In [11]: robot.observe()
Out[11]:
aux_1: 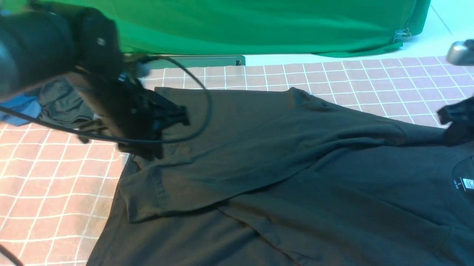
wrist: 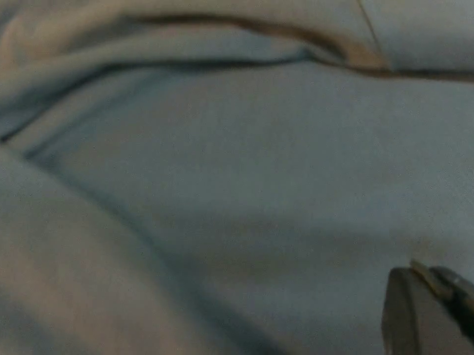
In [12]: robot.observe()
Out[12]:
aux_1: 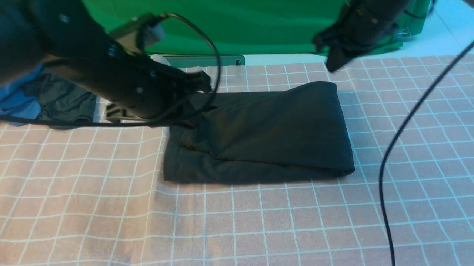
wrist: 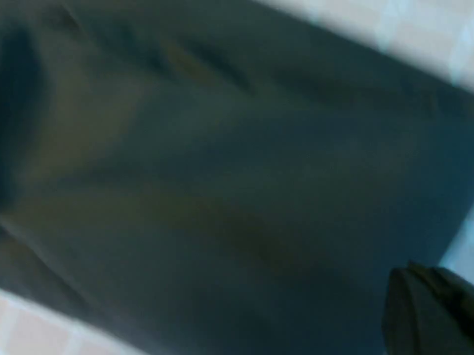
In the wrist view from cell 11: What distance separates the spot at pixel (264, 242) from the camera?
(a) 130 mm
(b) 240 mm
b

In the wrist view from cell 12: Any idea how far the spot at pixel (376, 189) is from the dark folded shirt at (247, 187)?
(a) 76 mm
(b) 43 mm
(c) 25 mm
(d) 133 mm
a

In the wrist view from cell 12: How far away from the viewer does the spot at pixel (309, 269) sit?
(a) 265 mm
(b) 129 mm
a

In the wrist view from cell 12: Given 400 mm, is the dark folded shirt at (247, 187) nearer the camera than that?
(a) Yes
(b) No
a

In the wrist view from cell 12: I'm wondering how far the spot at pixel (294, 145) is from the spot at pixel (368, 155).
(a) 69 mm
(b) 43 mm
b

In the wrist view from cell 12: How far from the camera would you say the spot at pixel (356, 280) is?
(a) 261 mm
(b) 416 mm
a

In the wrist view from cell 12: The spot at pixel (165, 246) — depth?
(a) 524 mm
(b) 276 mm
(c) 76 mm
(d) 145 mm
b

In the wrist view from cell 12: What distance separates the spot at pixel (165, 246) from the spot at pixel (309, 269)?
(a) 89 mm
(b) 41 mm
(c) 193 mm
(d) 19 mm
a

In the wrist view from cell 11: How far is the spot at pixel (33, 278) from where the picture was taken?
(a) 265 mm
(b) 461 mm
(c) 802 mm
a

